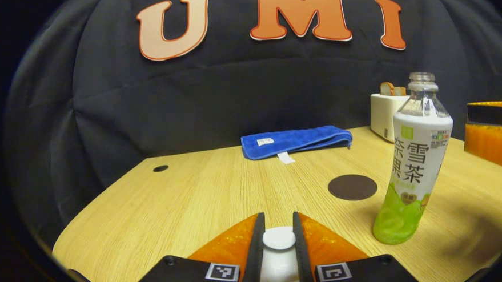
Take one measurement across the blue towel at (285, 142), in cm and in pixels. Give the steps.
Actual size: about 36.4 cm
Endpoints: (242, 148), (350, 133)
Apparent size = sqrt((350 - 242)^2 + (148 - 133)^2) = 109 px
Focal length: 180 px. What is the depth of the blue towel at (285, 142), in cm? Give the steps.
Depth = focal length * actual size / apparent size = 180 * 36.4 / 109 = 60.1 cm
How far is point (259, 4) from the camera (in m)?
0.478
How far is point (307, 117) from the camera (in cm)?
67.7
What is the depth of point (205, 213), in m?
0.294
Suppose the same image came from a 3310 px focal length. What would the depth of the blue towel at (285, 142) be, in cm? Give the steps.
Depth = focal length * actual size / apparent size = 3310 * 36.4 / 109 = 1105.4 cm
